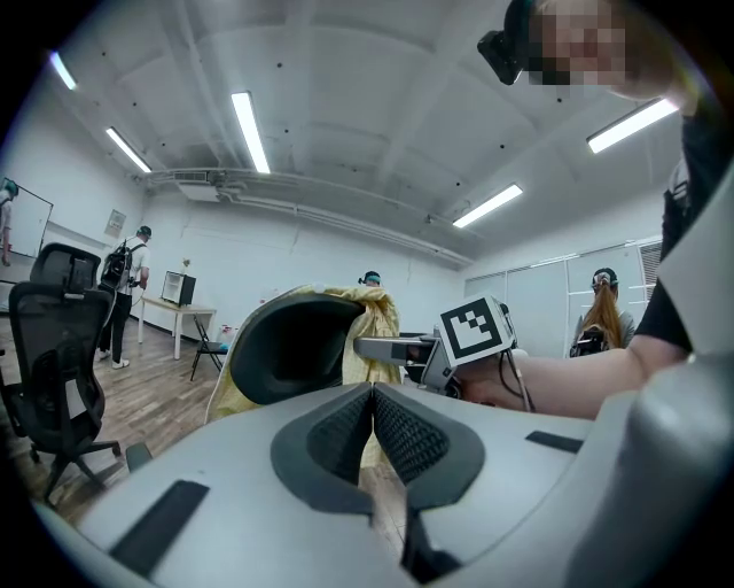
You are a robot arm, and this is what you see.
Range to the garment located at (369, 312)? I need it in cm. roughly 25.0 cm
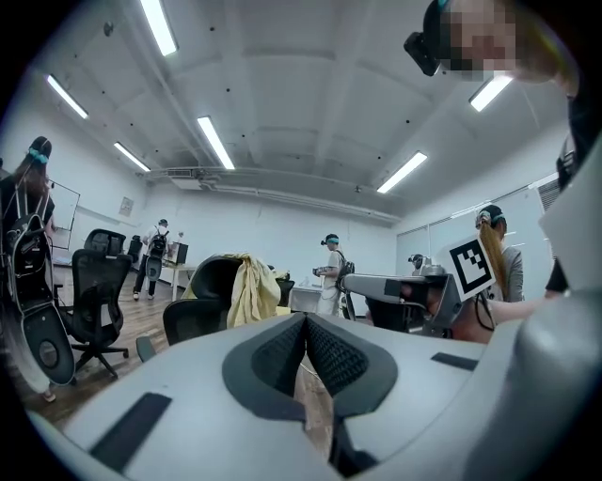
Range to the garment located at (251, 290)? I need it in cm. roughly 41.0 cm
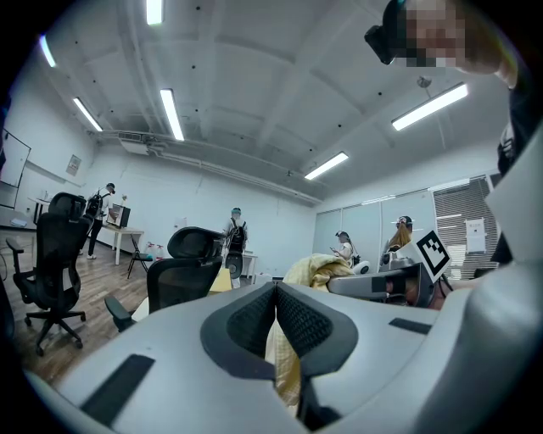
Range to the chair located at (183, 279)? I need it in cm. roughly 51.2 cm
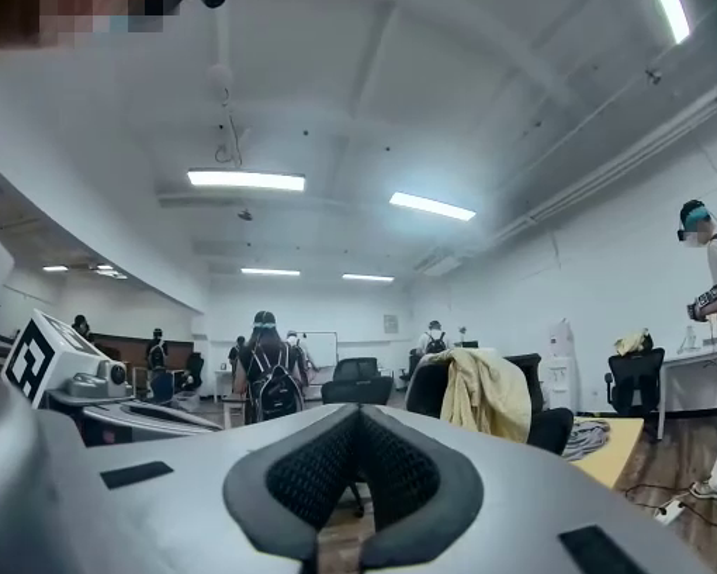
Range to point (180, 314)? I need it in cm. roughly 425.9 cm
